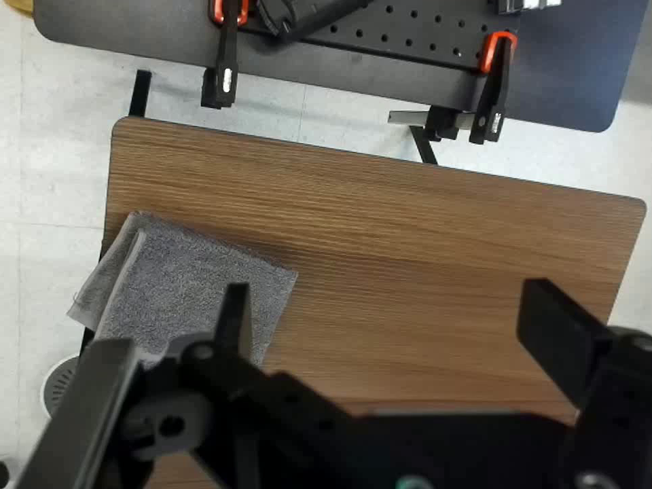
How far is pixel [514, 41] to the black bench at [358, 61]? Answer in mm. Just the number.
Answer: 147
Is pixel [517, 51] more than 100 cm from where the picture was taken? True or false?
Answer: False.
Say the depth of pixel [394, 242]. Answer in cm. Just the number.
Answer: 54.5
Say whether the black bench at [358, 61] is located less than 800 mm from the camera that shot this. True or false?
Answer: True.
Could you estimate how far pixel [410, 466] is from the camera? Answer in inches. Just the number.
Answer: 2.9
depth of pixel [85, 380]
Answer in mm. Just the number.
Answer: 101
